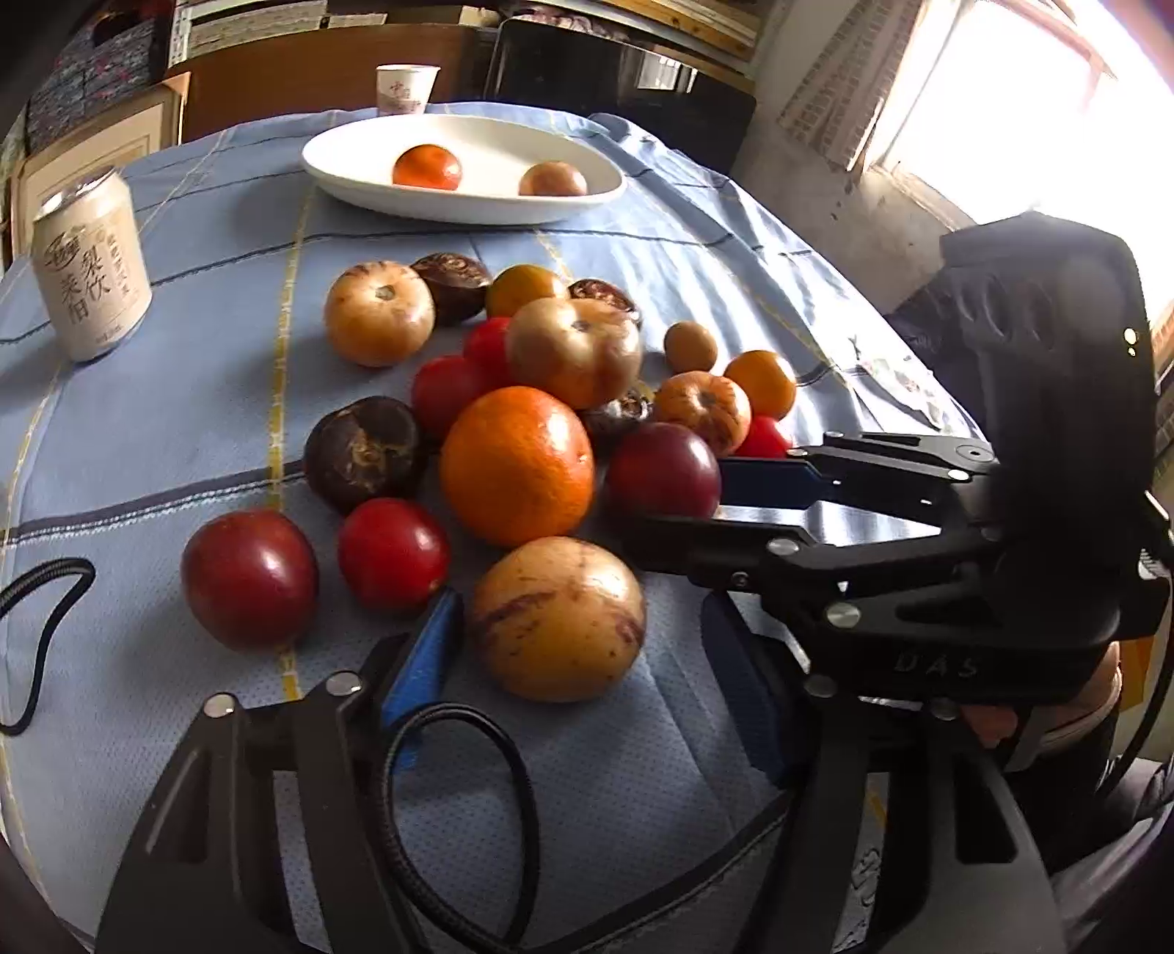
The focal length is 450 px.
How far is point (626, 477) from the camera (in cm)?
13.9
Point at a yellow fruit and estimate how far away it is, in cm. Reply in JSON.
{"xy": [558, 617], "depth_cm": 9.6}
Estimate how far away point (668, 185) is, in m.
0.403
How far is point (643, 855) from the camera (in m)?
0.086
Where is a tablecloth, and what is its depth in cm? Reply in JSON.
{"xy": [219, 411], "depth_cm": 13.4}
